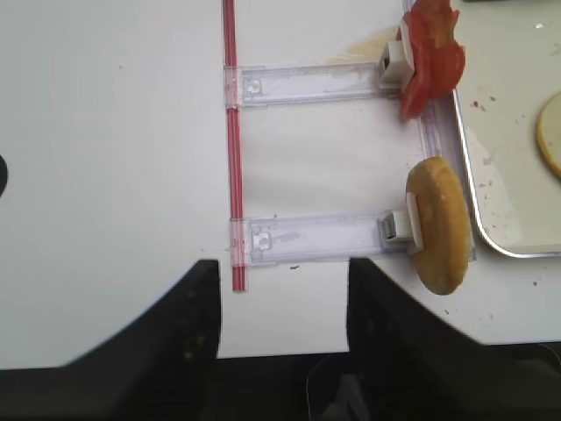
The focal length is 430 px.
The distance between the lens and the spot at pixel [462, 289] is 33.6 centimeters.
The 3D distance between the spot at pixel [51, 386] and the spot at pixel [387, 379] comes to 5.8 centimeters.
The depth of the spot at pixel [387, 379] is 8.3 centimeters.
